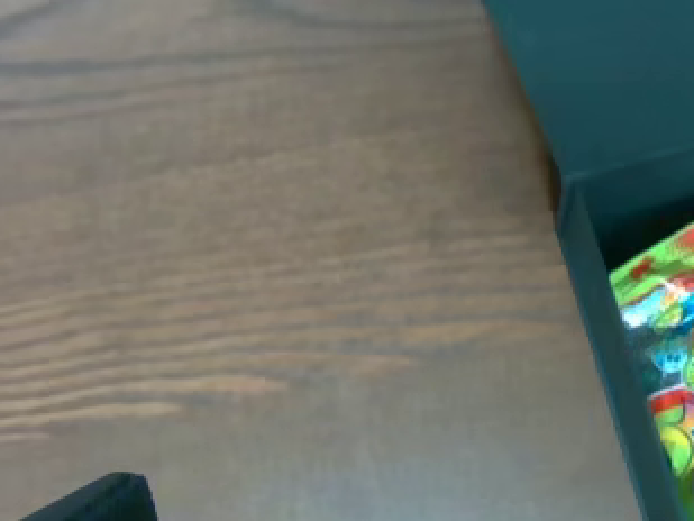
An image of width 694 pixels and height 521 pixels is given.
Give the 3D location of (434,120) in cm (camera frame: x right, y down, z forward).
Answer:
(5.4, -8.6, 44.4)

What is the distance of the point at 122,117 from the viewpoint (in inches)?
19.25

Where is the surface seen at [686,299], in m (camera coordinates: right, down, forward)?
(0.177, 0.021, 0.357)

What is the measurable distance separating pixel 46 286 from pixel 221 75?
0.164 metres

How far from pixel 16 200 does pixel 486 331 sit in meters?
0.299

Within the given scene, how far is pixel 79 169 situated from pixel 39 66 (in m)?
0.081

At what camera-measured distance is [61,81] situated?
505 mm

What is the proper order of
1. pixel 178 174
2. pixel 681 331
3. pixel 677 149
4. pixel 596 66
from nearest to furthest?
1. pixel 677 149
2. pixel 681 331
3. pixel 596 66
4. pixel 178 174

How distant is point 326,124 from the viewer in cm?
45.8

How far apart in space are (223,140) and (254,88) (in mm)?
38

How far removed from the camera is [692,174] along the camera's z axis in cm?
34.7

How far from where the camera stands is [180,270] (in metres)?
0.454

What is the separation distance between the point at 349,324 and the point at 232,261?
0.263 feet

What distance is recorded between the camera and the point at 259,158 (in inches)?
18.17

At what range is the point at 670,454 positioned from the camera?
34.0 cm

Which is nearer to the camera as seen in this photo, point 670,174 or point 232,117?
point 670,174

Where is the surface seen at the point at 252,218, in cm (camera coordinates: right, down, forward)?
(-5.3, -2.5, 45.2)

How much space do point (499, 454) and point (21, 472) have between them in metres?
0.266

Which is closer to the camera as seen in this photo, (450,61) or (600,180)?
(600,180)

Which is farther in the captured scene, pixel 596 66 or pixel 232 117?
pixel 232 117

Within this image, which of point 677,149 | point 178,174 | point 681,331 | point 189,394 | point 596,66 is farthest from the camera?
point 178,174

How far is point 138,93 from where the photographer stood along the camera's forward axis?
49.1 centimetres

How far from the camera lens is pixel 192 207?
1.518 feet
